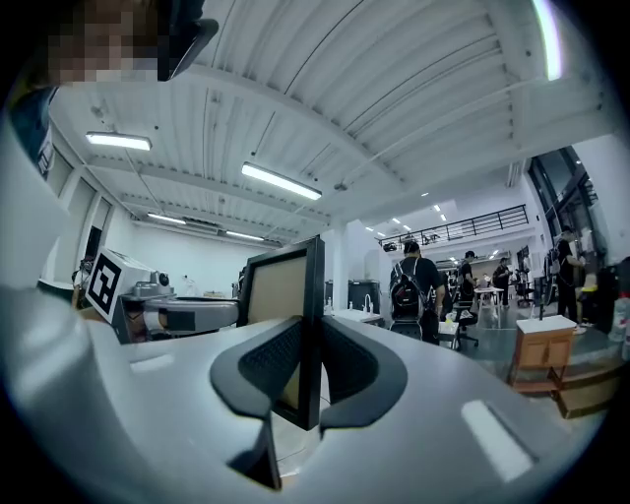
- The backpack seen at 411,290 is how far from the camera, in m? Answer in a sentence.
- That's 1.17 meters.
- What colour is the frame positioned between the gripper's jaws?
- Black
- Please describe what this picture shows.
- A wide-angle view from a gripper shows a framed object held between two dark jaws, with several people standing in a large, bright indoor workspace behind it.
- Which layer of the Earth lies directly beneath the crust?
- The mantle
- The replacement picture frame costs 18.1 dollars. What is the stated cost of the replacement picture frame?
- The replacement picture frame costs 18.1 dollars.
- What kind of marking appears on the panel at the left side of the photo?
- A black-and-white square fiducial-style pattern
